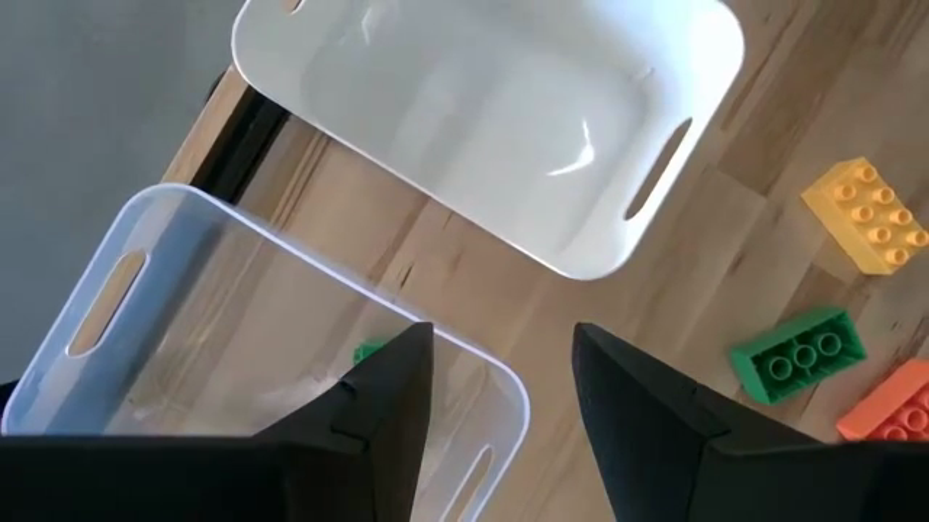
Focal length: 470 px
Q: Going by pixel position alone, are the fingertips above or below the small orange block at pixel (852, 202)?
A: below
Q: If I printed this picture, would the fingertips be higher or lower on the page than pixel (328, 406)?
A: higher
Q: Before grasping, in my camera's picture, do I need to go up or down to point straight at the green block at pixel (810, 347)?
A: down
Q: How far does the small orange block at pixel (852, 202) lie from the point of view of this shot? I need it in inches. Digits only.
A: 11
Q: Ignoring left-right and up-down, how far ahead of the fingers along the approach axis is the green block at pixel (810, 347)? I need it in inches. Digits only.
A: 6
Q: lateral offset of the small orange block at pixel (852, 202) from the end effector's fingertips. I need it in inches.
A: right by 8
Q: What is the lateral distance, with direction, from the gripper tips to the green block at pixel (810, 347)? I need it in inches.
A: right by 7
